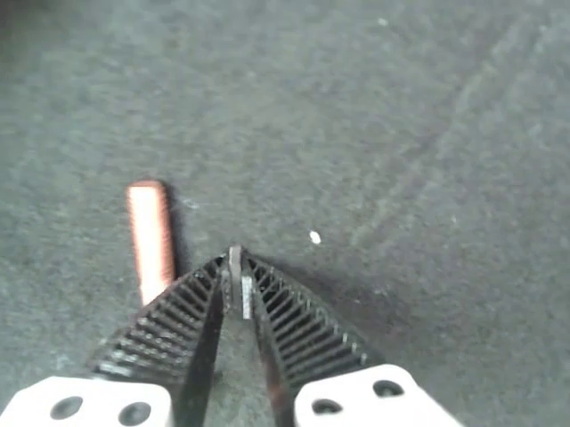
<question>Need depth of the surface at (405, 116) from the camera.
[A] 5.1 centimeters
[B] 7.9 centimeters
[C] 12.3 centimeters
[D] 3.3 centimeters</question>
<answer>C</answer>
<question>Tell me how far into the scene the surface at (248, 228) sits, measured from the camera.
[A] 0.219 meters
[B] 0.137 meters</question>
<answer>B</answer>
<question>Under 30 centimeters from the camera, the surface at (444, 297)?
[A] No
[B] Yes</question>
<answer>B</answer>
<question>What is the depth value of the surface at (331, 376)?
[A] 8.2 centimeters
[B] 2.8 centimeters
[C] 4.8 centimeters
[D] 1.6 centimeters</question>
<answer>A</answer>
